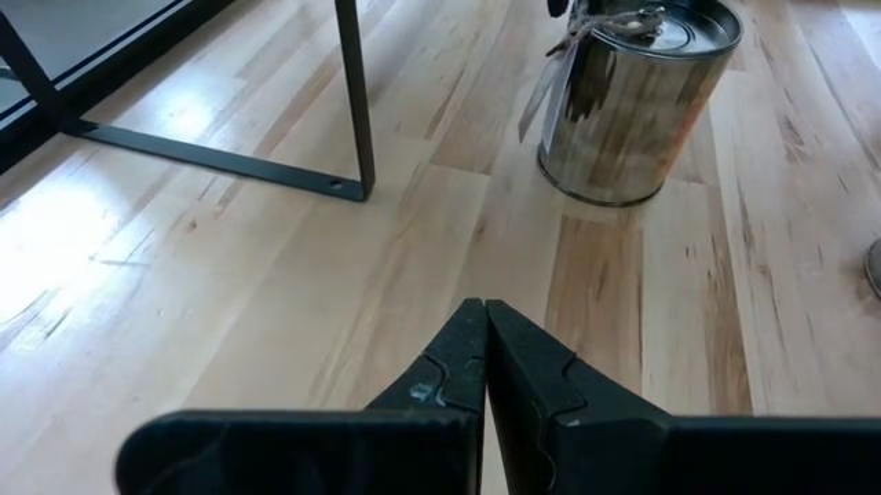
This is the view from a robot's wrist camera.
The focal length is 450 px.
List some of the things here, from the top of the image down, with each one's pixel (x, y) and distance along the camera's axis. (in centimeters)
black metal frame: [24, 68]; 25.5 cm
metal paint can: [616, 127]; 21.9 cm
black metal frame: [24, 127]; 26.7 cm

